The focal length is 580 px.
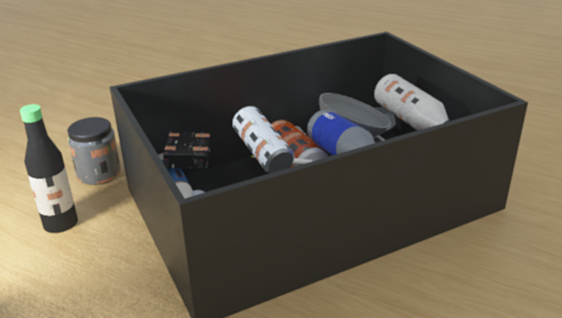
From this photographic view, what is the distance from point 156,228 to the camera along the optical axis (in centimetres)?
94.5

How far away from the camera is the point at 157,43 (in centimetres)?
183.4

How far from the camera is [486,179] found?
3.253ft

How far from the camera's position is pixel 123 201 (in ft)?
3.641

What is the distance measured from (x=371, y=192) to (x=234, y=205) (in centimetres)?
22.7

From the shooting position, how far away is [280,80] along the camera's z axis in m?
1.173

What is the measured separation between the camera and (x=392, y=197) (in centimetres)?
90.0

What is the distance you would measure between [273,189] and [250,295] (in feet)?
0.591

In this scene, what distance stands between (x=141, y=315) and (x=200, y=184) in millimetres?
341

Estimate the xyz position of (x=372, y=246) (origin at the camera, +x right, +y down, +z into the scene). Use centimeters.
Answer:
(14.8, 14.2, 93.5)

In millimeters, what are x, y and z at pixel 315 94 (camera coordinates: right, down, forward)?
(75, -139, 1232)

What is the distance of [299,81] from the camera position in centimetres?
119.7

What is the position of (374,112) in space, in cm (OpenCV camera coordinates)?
(18.3, -9.2, 112.5)

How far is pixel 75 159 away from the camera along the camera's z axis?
1.128 m

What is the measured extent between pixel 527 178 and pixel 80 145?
34.54 inches

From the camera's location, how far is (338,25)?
6.407 ft
